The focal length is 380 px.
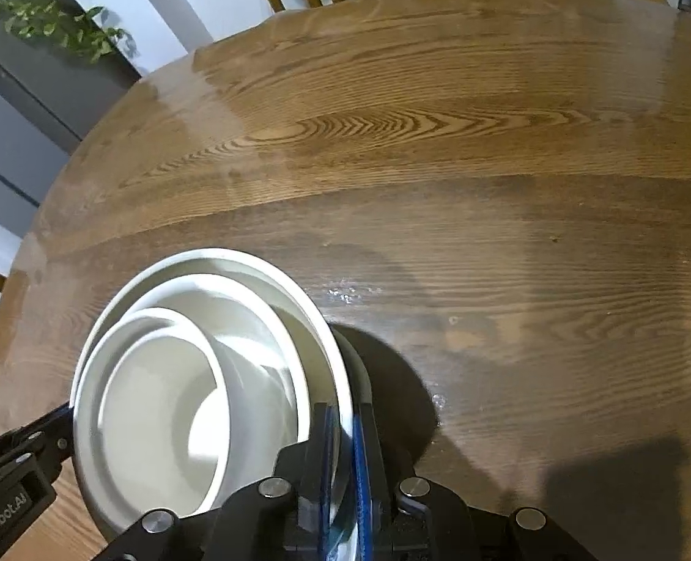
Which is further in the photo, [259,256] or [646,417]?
[259,256]

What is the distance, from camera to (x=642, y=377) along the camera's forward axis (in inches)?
5.45

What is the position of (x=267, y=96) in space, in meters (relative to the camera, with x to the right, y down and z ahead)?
(-0.071, -0.172, 0.315)

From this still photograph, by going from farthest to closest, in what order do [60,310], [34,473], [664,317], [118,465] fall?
[60,310]
[664,317]
[118,465]
[34,473]

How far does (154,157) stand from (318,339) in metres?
0.316

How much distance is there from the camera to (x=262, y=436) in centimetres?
11.0

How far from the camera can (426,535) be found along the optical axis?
0.060 meters

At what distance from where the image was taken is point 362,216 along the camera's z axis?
0.735 ft

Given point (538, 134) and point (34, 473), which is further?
point (538, 134)

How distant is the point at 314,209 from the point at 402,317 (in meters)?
0.093

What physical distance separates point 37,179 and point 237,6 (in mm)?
910

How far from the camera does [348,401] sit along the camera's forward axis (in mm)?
109

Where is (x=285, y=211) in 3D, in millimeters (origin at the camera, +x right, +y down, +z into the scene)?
(-39, -46, 244)

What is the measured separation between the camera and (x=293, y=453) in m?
0.088

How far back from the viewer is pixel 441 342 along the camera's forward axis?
178 mm

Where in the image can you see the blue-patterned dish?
[353,560]

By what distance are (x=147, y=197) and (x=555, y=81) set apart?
359 millimetres

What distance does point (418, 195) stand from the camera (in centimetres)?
21.9
